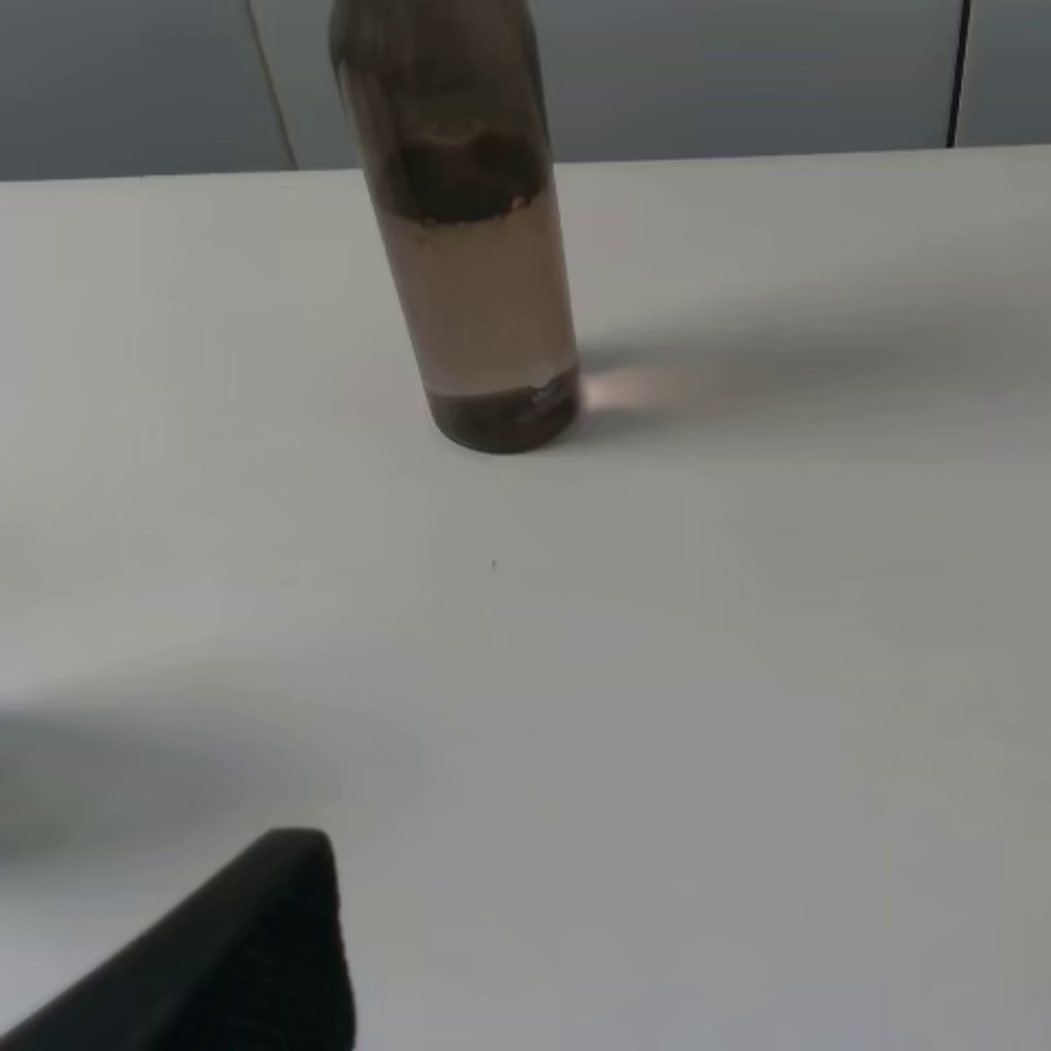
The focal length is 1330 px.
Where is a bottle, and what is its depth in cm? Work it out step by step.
Position in the image: (467, 266)
Opposite edges: (382, 233), (557, 208)
Size in the image = sqrt((557 - 382)^2 + (233 - 208)^2) = 177 px
Physical size ≈ 6.6 cm
Depth = focal length * physical size / size in the image = 1330 * 6.6 / 177 = 49.6 cm
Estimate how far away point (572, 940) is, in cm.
38.9
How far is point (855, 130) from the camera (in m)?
0.853
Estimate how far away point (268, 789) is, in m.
0.433
